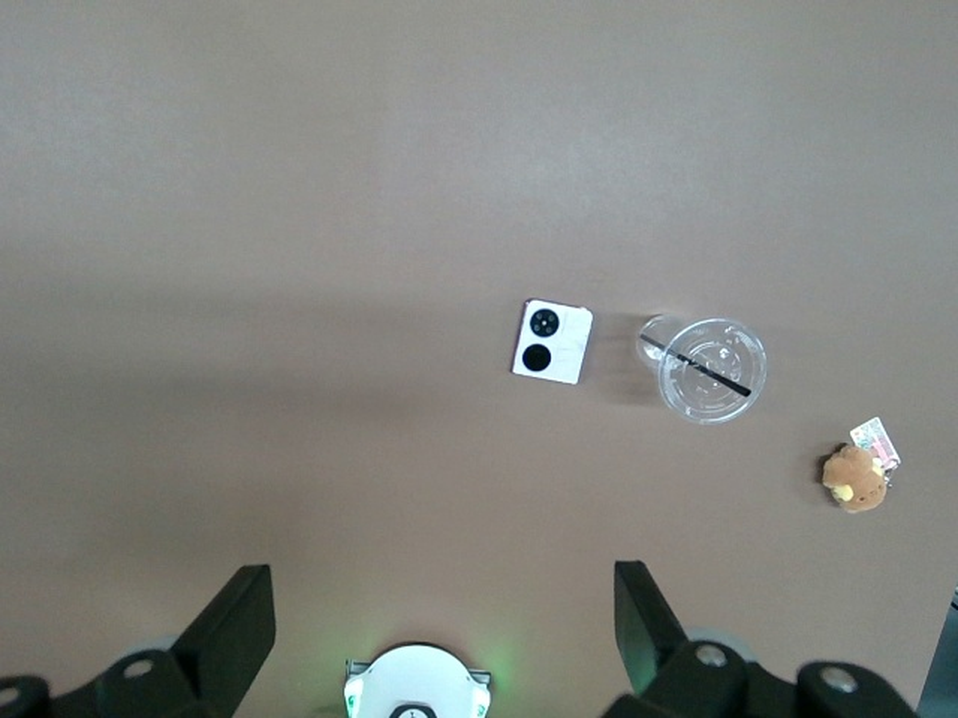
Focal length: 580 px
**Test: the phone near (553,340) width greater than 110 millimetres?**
no

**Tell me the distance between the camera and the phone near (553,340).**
643 millimetres

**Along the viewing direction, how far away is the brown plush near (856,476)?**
667 millimetres

